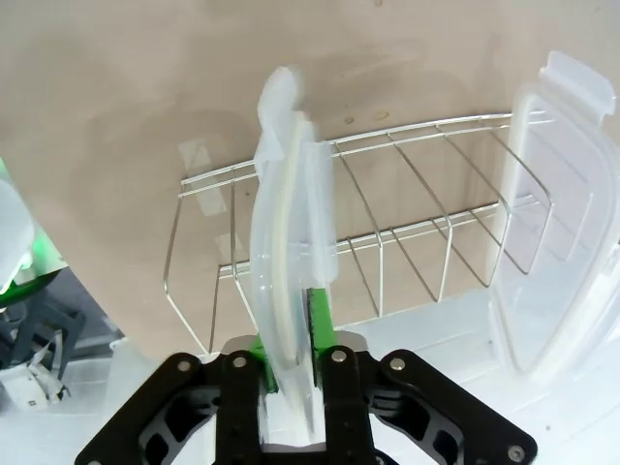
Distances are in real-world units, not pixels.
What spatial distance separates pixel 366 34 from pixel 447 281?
0.848ft

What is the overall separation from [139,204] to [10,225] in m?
0.281

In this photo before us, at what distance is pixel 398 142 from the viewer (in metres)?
0.238

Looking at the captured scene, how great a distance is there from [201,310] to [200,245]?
8.2 cm

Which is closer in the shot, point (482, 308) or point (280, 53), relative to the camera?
point (280, 53)

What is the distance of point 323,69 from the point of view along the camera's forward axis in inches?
7.93

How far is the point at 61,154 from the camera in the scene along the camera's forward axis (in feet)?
0.665

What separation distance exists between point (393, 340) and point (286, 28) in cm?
138.0

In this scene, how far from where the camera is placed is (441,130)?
0.785 feet

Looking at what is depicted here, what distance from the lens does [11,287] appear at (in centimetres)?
38.1

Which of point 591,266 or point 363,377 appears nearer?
point 363,377

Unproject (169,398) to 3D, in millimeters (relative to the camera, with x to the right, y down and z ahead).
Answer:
(-41, 46, 90)

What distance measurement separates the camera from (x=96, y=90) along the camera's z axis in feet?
0.598

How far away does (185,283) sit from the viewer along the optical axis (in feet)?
0.977

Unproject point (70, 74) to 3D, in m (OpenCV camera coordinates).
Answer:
(-0.154, -0.106, 0.170)

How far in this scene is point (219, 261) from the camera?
287 millimetres

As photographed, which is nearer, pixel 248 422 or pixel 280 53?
pixel 248 422
